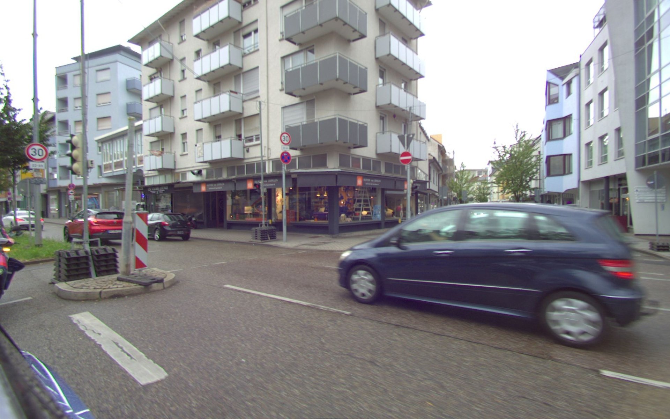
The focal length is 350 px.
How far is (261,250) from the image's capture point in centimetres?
1414

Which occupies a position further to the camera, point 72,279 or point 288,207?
point 288,207

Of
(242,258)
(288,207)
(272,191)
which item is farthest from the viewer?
(288,207)

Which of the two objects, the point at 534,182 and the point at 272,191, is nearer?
the point at 272,191

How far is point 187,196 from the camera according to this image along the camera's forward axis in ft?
87.3

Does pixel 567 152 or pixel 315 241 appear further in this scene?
pixel 567 152

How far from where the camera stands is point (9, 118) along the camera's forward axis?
13940mm

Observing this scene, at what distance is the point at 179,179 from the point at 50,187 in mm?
31656

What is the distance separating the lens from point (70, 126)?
142 ft

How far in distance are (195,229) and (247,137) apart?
7304 millimetres

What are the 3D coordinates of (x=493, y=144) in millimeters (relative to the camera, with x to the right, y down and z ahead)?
(16223, -6154, 34475)

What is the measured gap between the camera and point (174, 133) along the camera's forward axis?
1083 inches

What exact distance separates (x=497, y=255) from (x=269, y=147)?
17.8 meters

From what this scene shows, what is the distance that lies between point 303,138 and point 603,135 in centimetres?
2127

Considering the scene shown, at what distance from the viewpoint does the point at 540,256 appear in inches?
156

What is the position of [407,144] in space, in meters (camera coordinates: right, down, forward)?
(4.90, -3.92, 21.83)

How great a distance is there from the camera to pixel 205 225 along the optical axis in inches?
990

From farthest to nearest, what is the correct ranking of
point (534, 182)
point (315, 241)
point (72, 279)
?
point (534, 182) > point (315, 241) > point (72, 279)

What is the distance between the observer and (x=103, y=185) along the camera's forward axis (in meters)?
38.0

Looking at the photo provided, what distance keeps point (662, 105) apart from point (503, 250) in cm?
1863

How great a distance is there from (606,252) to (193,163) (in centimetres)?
2604

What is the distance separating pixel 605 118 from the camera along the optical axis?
22999 millimetres

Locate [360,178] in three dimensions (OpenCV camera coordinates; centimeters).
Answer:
(159, -152, 1813)
